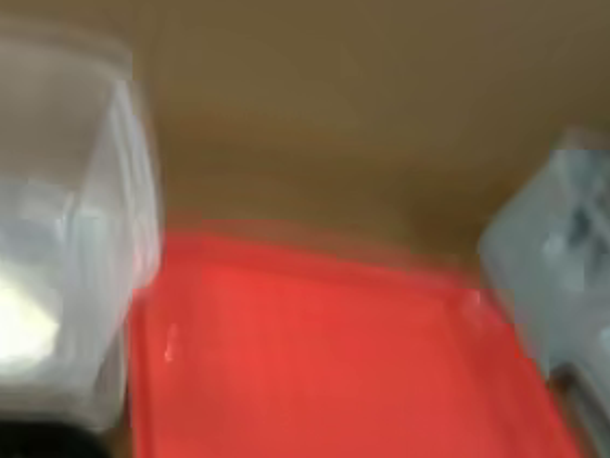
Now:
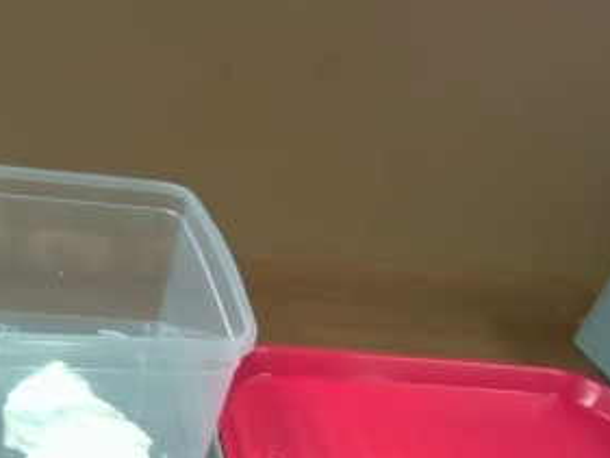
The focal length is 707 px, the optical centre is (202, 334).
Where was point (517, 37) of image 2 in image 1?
out of view
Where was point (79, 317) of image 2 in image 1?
[3, 179]
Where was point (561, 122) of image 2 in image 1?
[517, 18]
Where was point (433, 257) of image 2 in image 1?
[366, 136]
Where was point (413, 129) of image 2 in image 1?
[369, 4]
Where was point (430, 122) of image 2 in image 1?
[388, 0]
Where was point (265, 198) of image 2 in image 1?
[209, 56]
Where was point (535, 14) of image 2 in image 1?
out of view
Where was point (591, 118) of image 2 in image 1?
[547, 18]
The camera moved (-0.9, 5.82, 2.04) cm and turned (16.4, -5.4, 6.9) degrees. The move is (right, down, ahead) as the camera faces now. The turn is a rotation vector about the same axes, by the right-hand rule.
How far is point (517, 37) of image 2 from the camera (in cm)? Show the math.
Match in image 1: out of view, so can't triangulate
Depth: about 58.4 cm
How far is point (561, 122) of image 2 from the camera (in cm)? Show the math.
Match in image 1: (517, 18)
Lens distortion: small
Without the rotation = (517, 18) rotated by (-16.4, 5.4, -6.9) degrees = (541, 193)
Shift in y = 193 - 122 = 71 px
Pixels from centre = 193 - 334 = -141 px
Depth = (focal length * move down - pixels from centre * move ahead) / shift = (707 * 5.82 - (-141) * 2.04) / 71 = (4114.74 - (-287.64)) / 71 = 4402.38 / 71 = 62.0 cm
